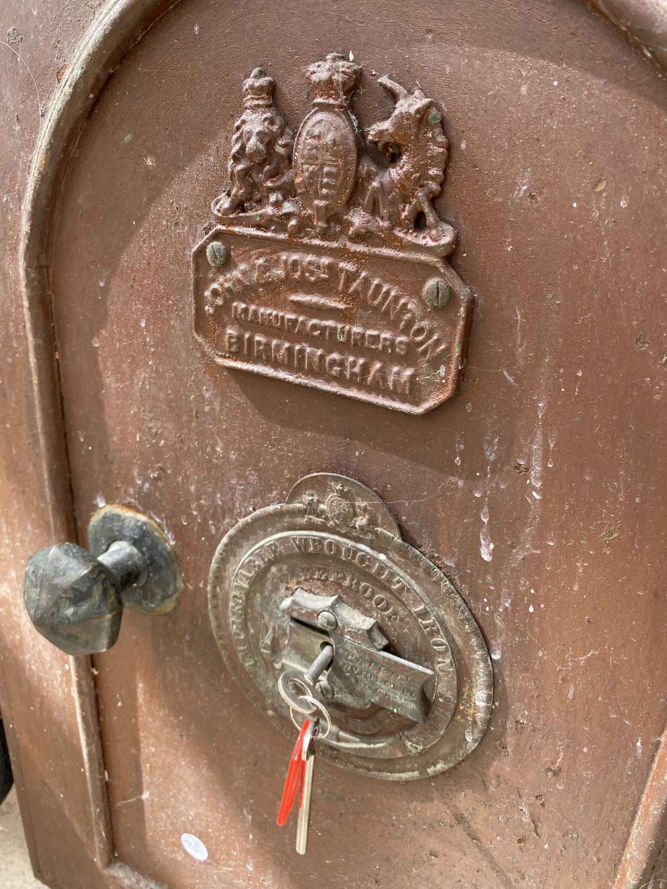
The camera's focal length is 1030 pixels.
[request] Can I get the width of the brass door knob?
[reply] 4.7 cm
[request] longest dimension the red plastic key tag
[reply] 5.1 cm
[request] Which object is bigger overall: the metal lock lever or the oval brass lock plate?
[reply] the oval brass lock plate
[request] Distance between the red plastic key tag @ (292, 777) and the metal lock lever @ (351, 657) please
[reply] 6.5 cm
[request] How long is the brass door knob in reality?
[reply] 7.6 cm
